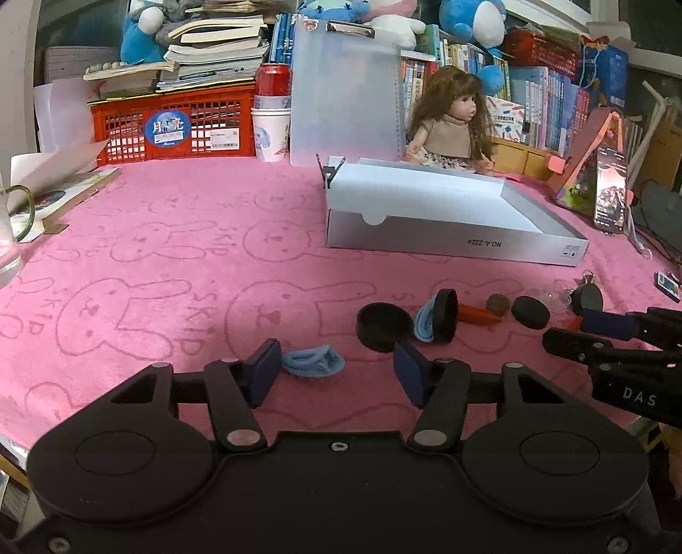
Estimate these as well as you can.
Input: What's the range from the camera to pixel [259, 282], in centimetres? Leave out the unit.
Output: 23.0
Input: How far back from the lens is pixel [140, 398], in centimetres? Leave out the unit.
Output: 7.5
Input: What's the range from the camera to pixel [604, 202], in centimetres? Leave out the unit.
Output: 44.7
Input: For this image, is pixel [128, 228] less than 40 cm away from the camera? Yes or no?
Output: Yes.
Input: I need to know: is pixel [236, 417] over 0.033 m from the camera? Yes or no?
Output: Yes.
